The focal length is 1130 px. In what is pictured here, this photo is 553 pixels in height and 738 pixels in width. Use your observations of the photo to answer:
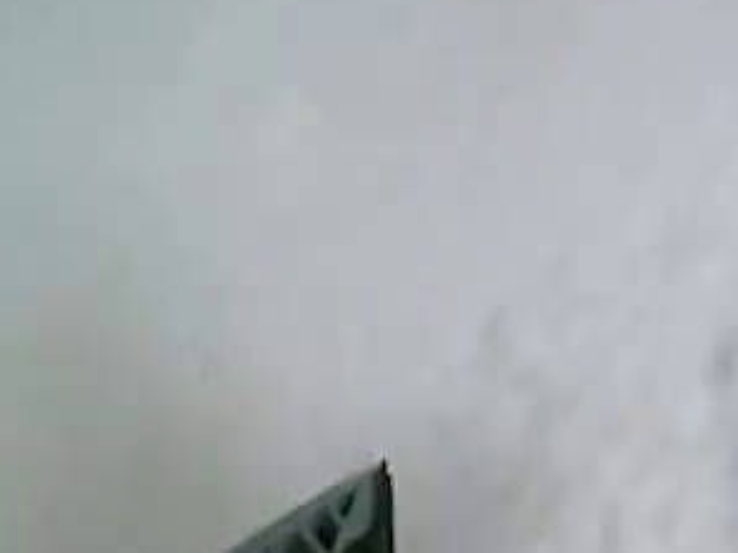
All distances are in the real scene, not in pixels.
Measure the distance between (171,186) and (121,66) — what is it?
0.051 meters

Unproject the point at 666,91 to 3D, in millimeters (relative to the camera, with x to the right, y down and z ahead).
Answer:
(76, -48, 285)

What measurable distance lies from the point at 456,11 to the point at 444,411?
0.423 ft

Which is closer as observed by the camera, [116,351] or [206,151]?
[116,351]

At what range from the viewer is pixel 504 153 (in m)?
0.281

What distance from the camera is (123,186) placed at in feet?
0.964

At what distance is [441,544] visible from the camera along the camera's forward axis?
22.1cm

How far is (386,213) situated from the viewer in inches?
10.82

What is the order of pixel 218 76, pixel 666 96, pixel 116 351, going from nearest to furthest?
pixel 116 351 < pixel 666 96 < pixel 218 76

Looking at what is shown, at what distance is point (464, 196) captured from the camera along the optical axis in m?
0.274

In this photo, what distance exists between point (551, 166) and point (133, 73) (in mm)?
122

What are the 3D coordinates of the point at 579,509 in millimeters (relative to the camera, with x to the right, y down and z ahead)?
(42, 46, 221)

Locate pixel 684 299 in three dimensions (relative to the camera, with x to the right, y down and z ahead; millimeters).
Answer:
(70, 5, 246)

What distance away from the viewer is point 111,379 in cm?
25.8

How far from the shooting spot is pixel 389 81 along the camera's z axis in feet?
0.993

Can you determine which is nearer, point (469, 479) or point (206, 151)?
point (469, 479)

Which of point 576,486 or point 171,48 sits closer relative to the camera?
point 576,486

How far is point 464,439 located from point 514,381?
1.7 centimetres

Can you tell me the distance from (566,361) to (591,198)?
4.7 centimetres

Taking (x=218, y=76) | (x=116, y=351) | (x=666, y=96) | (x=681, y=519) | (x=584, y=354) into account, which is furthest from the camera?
(x=218, y=76)

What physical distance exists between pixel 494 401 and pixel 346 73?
11.1 centimetres

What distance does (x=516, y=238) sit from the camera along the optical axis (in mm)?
264

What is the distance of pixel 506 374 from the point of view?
24.2 cm
